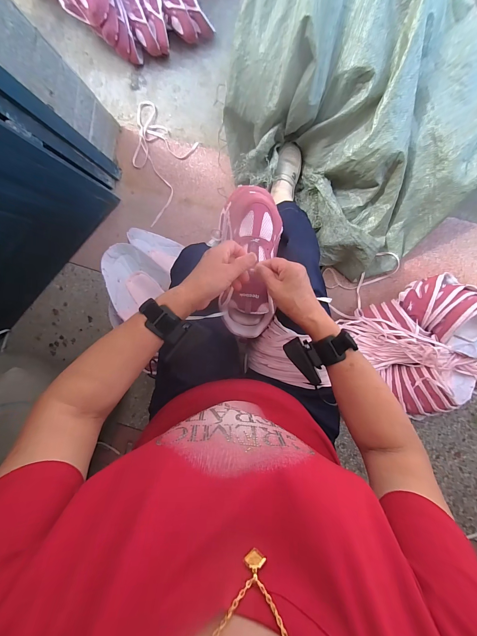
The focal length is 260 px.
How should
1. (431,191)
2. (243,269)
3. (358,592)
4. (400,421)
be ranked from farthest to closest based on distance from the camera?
1. (431,191)
2. (243,269)
3. (400,421)
4. (358,592)

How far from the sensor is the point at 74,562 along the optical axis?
0.514ft

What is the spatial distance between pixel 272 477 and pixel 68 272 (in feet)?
3.319

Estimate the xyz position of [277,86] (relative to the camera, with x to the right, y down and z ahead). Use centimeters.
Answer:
(9.6, -57.5, 65.1)

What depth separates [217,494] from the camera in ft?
0.650

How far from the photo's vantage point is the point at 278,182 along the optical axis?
30.30 inches

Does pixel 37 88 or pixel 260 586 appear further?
pixel 37 88

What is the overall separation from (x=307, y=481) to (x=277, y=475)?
26 mm

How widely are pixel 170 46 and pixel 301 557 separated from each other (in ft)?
4.497

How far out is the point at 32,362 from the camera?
735 mm

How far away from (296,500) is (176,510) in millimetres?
90

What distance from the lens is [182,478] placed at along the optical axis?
0.204m

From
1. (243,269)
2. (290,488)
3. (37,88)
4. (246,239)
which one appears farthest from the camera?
(37,88)

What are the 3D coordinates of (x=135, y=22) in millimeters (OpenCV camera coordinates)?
(-341, -975, 863)

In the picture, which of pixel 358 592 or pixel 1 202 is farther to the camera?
pixel 1 202

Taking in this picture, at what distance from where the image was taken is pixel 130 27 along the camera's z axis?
2.847 ft

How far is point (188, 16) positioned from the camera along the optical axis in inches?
33.77

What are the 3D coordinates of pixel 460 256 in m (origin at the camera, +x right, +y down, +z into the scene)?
(0.736, -0.203, 0.867)

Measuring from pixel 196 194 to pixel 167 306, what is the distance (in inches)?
27.41

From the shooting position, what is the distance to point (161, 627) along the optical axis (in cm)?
14.4

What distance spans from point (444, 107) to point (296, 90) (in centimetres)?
42.1

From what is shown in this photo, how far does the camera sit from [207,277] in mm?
344

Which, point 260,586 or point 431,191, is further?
point 431,191
